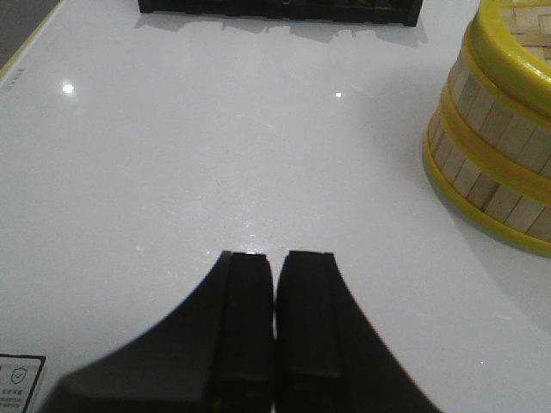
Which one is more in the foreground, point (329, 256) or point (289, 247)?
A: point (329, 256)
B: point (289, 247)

A

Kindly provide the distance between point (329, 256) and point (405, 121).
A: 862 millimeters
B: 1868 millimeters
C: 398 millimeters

C

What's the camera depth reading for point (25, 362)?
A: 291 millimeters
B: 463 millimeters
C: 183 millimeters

A

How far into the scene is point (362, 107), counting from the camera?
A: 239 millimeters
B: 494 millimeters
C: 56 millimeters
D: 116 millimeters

B

